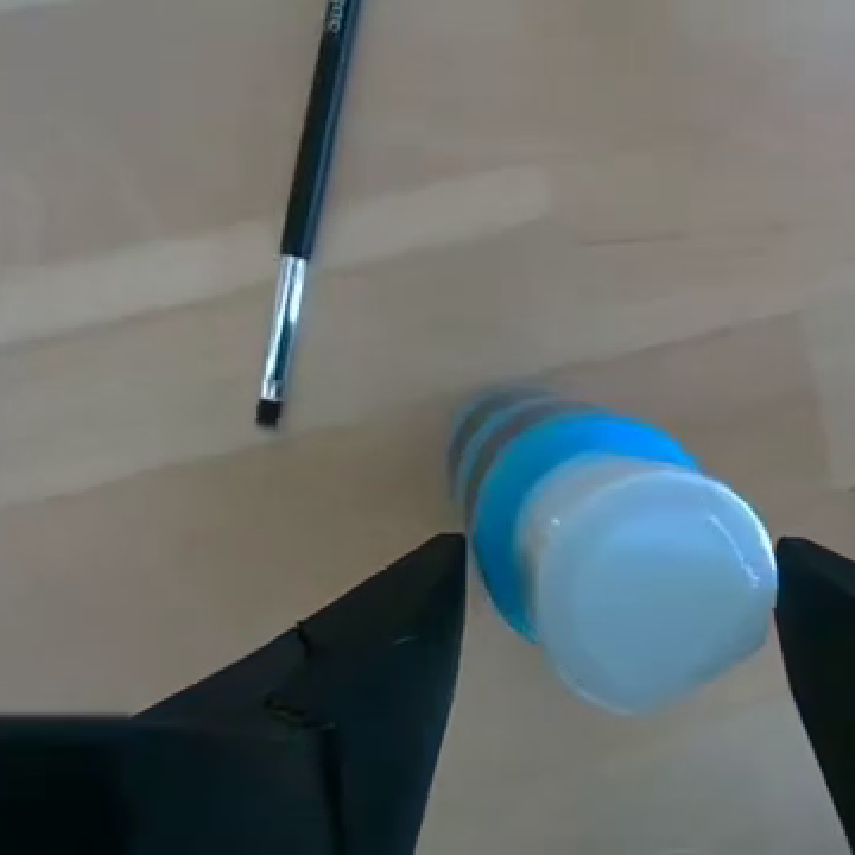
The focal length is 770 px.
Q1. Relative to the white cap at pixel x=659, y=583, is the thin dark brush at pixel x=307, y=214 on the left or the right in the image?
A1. left

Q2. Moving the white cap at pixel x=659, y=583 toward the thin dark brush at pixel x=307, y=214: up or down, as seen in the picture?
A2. up

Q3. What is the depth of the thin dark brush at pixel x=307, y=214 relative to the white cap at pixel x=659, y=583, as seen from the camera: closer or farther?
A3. farther

